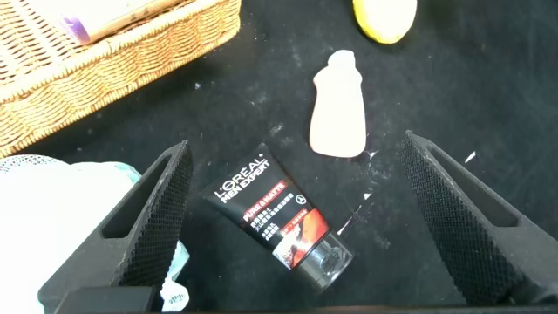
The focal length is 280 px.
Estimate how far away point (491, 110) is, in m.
0.357
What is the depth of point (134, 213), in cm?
8.5
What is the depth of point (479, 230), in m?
0.074
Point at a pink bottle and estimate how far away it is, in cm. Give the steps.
Position in the image: (340, 105)
Edge pixels: (315, 103), (364, 103)
Apparent size = 364 - 315 = 49 px
True size ≈ 5.0 cm
Distance from the camera = focal length · true size / apparent size = 280 · 5.0 / 49 = 28.6 cm
